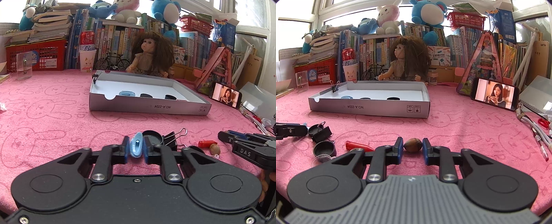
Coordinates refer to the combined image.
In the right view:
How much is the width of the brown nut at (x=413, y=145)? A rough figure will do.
2 centimetres.
